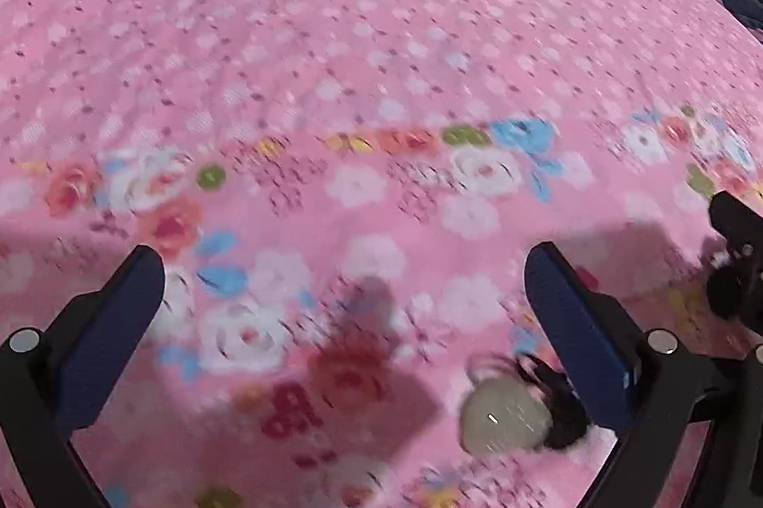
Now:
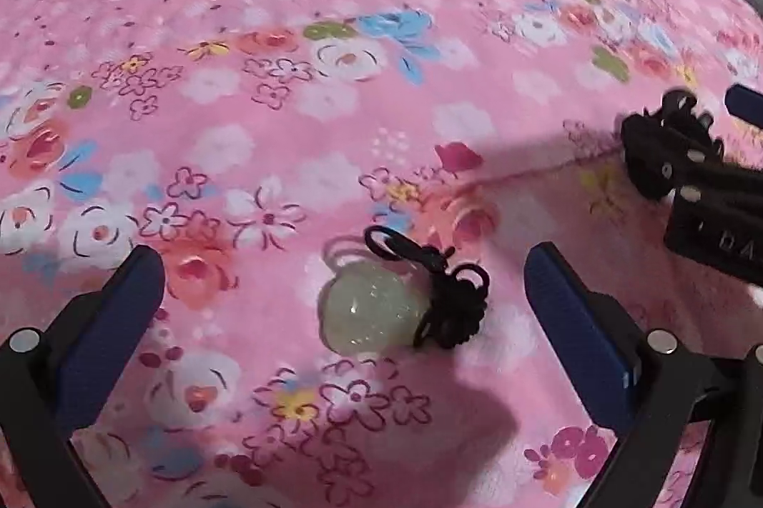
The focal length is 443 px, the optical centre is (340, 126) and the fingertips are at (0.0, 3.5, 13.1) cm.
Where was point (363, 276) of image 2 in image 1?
[499, 390]
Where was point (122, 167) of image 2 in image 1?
[268, 267]
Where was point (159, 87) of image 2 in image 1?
[301, 181]
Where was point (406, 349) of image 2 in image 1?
[527, 451]
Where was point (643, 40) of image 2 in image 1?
[727, 156]
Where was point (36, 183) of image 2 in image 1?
[168, 270]
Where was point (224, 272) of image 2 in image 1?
[379, 384]
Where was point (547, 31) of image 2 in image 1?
[651, 148]
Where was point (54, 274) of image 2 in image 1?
[196, 372]
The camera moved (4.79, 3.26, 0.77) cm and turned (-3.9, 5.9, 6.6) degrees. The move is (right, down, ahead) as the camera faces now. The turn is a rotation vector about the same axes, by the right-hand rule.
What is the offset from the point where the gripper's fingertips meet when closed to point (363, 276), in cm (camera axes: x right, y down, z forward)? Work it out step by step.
Same point in image 1: (499, 390)
Lens distortion: too large to triangulate
Depth ≈ 13.9 cm
Right of the camera ≈ 0.8 cm
Down from the camera ≈ 4.9 cm
Offset = (right, down, depth) − fingertips = (0.8, 4.9, 13.9) − (0.0, 3.5, 13.1) = (0.8, 1.4, 0.8) cm
Would closing now pinch that exact spot? maybe
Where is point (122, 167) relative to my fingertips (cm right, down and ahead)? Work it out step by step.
Same point in image 1: (268, 267)
Lens distortion: too large to triangulate
Depth ≈ 16.3 cm
Right of the camera ≈ -8.8 cm
Down from the camera ≈ 1.7 cm
Offset = (right, down, depth) − fingertips = (-8.8, 1.7, 16.3) − (0.0, 3.5, 13.1) = (-8.8, -1.8, 3.2) cm
Would closing now pinch that exact spot? no
